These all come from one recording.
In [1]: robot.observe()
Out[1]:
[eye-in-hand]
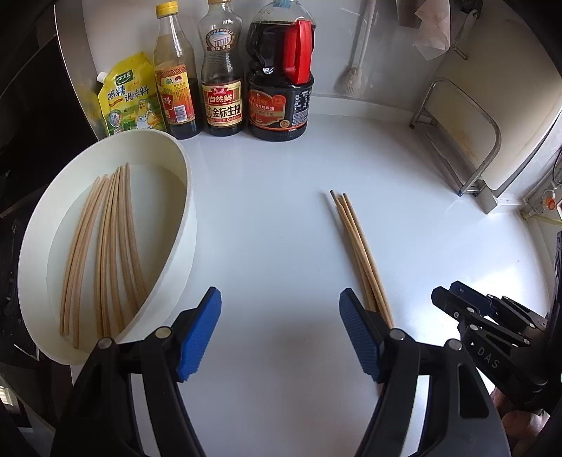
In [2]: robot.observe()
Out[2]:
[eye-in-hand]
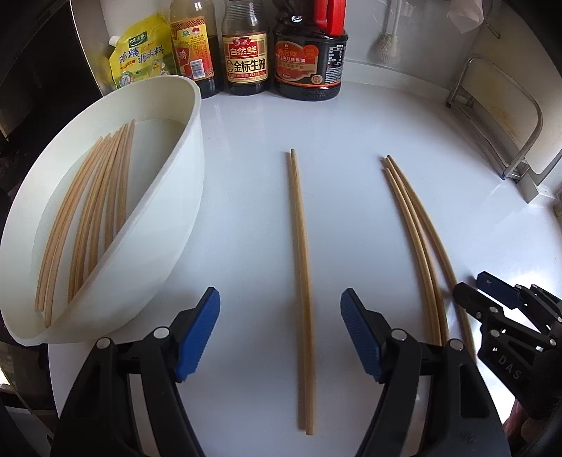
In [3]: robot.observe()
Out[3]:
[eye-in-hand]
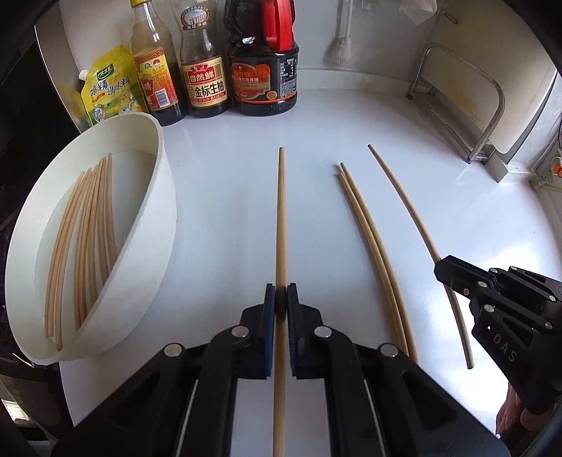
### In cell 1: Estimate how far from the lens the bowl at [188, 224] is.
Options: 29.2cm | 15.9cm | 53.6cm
15.9cm

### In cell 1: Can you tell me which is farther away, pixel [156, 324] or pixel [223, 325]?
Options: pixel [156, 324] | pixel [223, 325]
pixel [223, 325]

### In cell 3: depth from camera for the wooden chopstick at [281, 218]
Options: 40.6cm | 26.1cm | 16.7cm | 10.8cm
16.7cm

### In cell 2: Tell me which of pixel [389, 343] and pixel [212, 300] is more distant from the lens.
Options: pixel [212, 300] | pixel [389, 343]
pixel [212, 300]

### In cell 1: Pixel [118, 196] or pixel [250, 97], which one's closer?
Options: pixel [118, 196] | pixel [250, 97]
pixel [118, 196]

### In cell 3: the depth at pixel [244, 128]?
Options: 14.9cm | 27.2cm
27.2cm

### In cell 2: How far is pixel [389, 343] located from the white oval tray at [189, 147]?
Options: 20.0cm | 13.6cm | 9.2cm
13.6cm

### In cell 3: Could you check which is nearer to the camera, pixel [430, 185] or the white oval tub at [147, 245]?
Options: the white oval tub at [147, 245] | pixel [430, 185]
the white oval tub at [147, 245]

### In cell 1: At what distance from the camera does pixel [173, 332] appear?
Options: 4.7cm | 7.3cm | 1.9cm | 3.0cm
7.3cm

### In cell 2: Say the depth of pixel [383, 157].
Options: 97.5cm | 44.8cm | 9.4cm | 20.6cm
20.6cm

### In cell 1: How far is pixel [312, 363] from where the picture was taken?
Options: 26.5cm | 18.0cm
18.0cm

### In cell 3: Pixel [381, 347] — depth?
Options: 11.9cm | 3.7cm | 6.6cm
6.6cm

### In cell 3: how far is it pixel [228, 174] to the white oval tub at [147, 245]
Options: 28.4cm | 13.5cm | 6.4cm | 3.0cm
13.5cm

